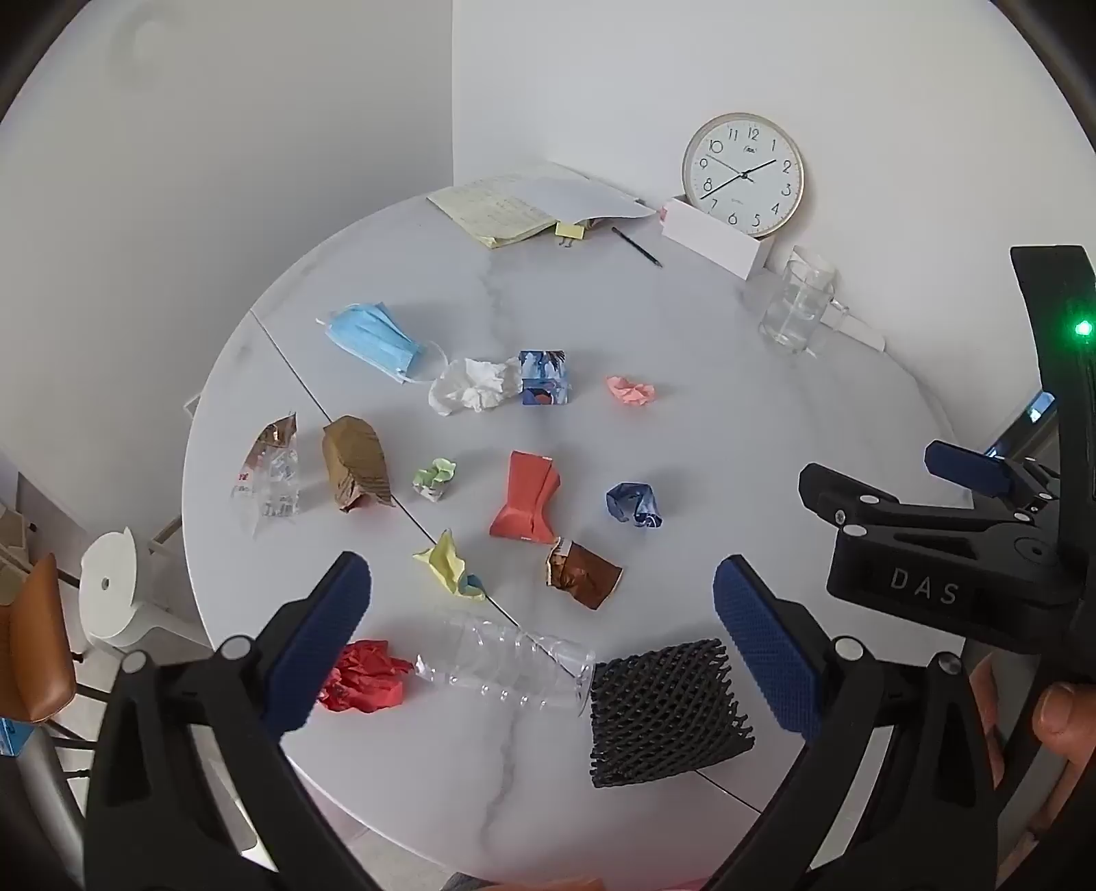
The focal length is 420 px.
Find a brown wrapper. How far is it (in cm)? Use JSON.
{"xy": [586, 573], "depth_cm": 33.1}
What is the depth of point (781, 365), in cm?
53.1
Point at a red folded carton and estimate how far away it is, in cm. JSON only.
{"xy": [525, 497], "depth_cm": 36.3}
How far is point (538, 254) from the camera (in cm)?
64.3
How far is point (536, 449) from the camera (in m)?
0.422
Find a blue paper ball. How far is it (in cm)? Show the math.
Pixel: (634, 506)
Edges: (606, 505), (657, 505)
Size in the image = 657 - 606 = 51 px
Real size: about 4.5 cm
Distance = focal length * real size / size in the image = 420 * 4.5 / 51 = 37.1 cm
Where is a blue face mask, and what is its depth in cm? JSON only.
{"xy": [374, 340], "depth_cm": 46.1}
